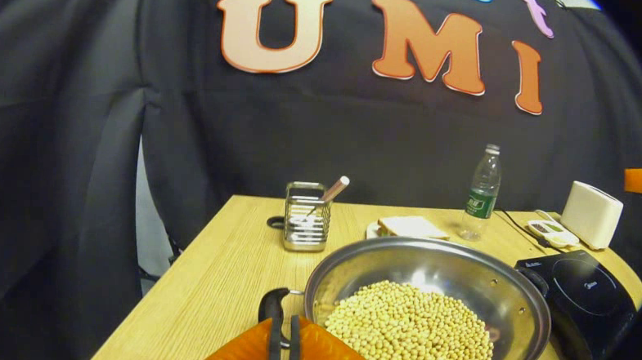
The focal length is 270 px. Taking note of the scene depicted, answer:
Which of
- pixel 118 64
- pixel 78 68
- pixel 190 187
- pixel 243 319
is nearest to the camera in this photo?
pixel 243 319

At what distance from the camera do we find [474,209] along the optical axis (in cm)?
49.7

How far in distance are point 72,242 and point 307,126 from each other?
2.384 ft

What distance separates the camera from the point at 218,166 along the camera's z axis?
763 mm

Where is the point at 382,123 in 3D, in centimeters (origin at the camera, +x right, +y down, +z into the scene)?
(16.7, -17.1, 67.4)

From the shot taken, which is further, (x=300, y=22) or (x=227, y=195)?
(x=227, y=195)

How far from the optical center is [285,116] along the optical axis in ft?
2.25

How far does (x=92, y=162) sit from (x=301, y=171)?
58.0 centimetres

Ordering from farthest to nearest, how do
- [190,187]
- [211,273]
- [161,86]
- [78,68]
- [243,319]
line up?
[190,187] > [161,86] > [78,68] > [211,273] > [243,319]

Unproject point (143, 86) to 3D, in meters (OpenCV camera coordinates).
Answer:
(-0.531, -0.342, 0.623)

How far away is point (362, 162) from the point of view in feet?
2.32

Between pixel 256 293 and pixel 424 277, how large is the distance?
226 millimetres

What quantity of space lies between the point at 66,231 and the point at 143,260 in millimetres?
351

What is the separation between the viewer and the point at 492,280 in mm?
265

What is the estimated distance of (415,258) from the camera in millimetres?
324

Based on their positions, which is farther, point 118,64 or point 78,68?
point 118,64

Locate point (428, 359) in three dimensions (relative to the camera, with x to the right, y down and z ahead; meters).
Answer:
(0.111, 0.186, 0.174)

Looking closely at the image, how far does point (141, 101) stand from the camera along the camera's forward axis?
62.2 centimetres

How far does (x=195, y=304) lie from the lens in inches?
9.99

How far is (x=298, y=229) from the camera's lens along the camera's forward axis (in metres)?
0.42

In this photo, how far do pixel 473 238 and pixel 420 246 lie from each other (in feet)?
0.87

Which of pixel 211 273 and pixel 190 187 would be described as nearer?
pixel 211 273

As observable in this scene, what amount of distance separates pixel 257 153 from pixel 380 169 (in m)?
0.35
